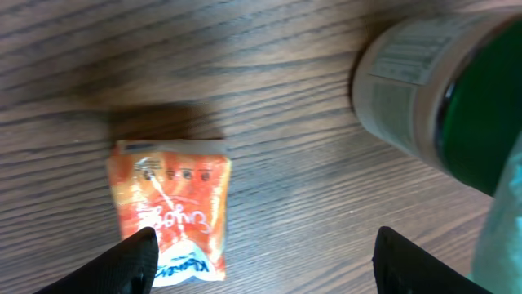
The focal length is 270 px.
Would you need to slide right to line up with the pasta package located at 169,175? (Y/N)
N
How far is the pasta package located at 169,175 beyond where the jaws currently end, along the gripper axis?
2.5 cm
